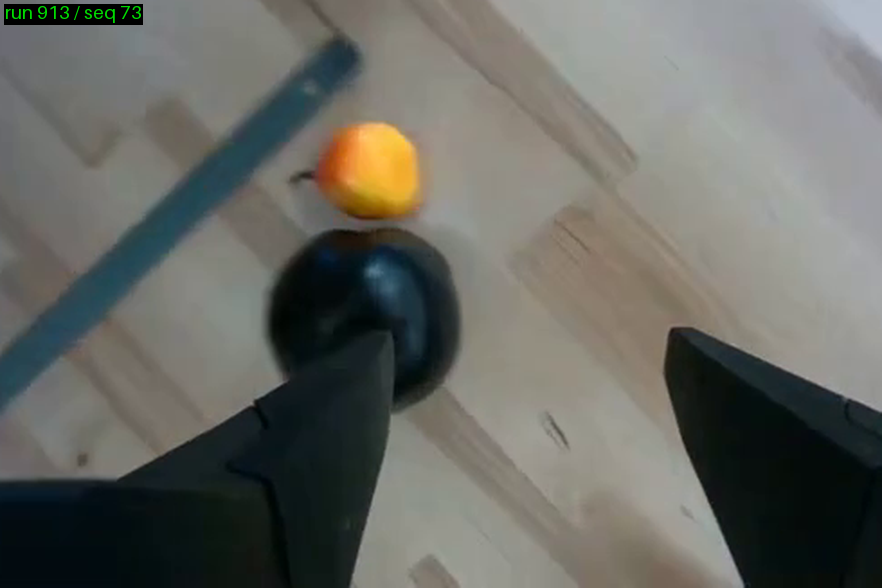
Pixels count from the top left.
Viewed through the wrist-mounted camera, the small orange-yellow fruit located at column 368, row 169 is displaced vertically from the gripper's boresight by 2.0 cm up.
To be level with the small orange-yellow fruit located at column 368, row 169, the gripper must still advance 7.8 cm.
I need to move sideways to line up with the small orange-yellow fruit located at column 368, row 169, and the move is 4.7 cm left.
